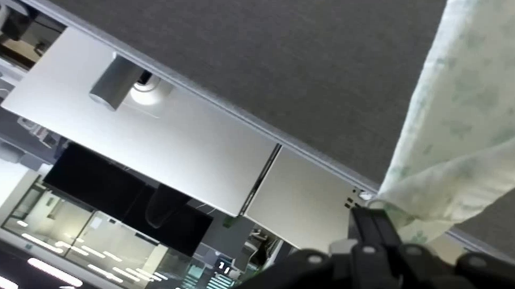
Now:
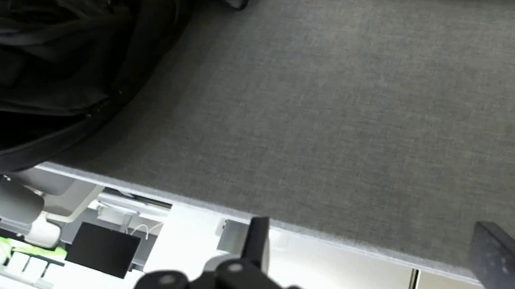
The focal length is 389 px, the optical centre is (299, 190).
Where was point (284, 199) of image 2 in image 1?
[164, 43]
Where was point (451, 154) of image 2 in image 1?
[313, 52]
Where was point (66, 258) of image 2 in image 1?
out of view
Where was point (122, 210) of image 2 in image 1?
out of view
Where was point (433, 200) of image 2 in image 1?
[288, 82]
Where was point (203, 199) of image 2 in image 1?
[85, 19]
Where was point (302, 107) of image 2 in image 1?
out of view
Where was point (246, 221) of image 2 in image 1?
[124, 53]
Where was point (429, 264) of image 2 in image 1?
[270, 129]
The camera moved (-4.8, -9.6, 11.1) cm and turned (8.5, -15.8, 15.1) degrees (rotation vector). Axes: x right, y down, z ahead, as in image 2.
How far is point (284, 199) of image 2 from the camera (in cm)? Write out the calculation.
In image 1: (164, 43)
Lens distortion: small
Corrected for the turn = (164, 43) rotated by (-8.5, 15.8, -15.1) degrees = (255, 135)
Parallax in y = 135 - 199 = -64 px
Pixels from centre = 135 - 190 = -55 px
Depth = (focal length * move down - pixels from centre * move ahead) / parallax = (389 * (-9.6) - (-55) * 11.1) / (-64) = (-3734.4 - (-610.5)) / (-64) = -3123.9 / (-64) = 48.8 cm
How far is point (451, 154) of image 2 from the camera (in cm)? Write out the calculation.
In image 1: (313, 52)
Lens distortion: small
Corrected for the turn = (313, 52) rotated by (-8.5, 15.8, -15.1) degrees = (391, 97)
Parallax in x = 391 - 451 = -60 px
Pixels from centre = 391 - 299 = 92 px
Depth = (focal length * move right - pixels from centre * move ahead) / parallax = (389 * (-4.8) - 92 * 11.1) / (-60) = (-1867.2 - 1021.2) / (-60) = -2888.4 / (-60) = 48.1 cm
